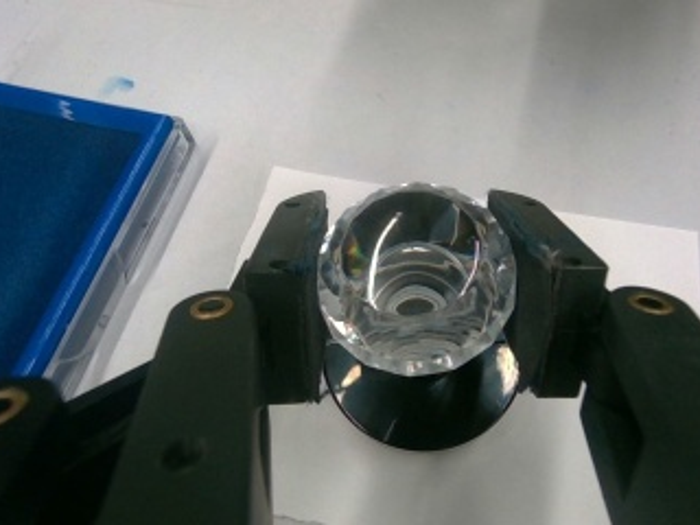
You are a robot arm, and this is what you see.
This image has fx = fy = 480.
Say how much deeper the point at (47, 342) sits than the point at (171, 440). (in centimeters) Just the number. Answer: 8.4
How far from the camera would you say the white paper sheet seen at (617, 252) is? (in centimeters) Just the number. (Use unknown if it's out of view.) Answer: 14.5
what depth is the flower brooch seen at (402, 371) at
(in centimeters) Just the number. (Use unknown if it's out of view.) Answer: unknown
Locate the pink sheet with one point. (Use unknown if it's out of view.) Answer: unknown
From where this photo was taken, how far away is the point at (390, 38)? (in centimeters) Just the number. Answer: 18.9
